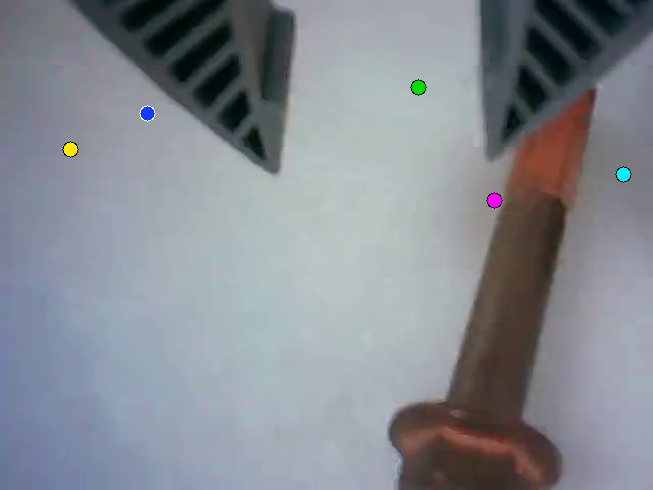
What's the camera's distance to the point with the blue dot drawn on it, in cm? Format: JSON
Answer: {"answer_cm": 16.7}
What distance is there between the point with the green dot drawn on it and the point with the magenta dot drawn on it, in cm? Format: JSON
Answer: {"answer_cm": 5.3}
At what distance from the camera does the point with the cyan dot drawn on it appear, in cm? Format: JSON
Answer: {"answer_cm": 17.2}
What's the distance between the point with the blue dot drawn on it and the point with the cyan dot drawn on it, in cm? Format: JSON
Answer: {"answer_cm": 17.6}
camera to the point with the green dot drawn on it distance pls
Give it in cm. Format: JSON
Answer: {"answer_cm": 16.1}
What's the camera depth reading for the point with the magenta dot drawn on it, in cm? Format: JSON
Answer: {"answer_cm": 17.8}
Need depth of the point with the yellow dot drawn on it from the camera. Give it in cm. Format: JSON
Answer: {"answer_cm": 17.3}
